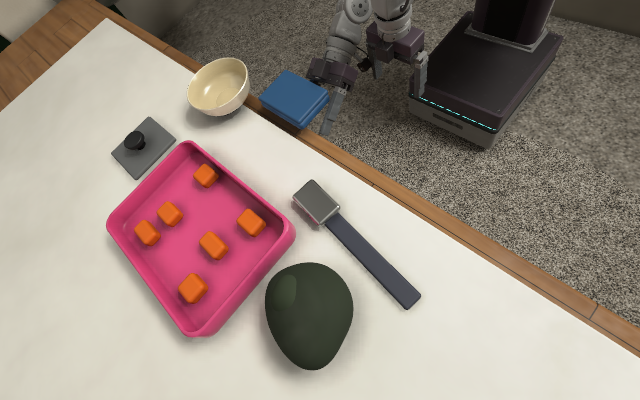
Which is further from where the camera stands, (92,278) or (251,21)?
(251,21)

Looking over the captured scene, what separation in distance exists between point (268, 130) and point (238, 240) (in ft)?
0.87

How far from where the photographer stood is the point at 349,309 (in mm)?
456

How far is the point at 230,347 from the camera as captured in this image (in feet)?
1.80

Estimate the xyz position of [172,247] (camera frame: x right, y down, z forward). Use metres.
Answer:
(-0.305, 0.098, 0.655)

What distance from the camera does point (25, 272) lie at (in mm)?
746

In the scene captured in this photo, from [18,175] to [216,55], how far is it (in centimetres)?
148.2

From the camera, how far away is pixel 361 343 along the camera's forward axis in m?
0.50

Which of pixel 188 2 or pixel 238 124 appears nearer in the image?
pixel 238 124

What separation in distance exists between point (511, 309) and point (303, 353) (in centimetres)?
30.8

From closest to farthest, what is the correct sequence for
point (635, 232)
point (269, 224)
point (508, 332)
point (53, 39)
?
point (508, 332) < point (269, 224) < point (635, 232) < point (53, 39)

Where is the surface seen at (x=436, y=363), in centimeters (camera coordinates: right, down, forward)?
(16.9, 23.8, 46.0)

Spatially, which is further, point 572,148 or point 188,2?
point 188,2

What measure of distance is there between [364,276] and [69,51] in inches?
51.22

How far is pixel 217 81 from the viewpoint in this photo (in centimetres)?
81.2

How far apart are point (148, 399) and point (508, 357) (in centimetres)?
58.5

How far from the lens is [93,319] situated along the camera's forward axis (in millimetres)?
644

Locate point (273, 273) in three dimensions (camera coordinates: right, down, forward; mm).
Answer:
(-86, 135, 582)

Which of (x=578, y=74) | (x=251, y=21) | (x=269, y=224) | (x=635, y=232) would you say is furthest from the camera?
(x=251, y=21)

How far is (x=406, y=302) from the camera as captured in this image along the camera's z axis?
0.49 m

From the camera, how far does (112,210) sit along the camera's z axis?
0.75 meters

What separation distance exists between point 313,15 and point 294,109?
1621mm

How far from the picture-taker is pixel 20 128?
100.1 centimetres
